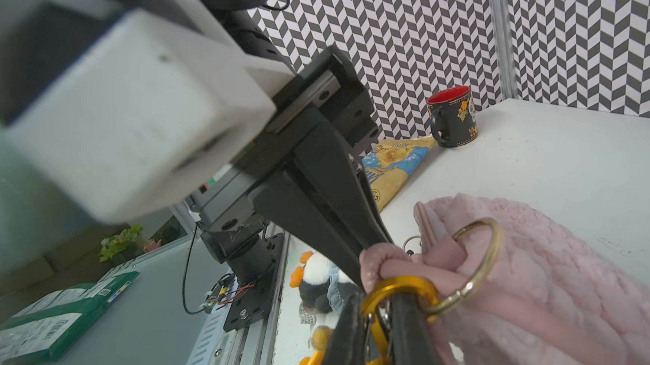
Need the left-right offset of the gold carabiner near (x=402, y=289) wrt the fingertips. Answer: right by 1.6 centimeters
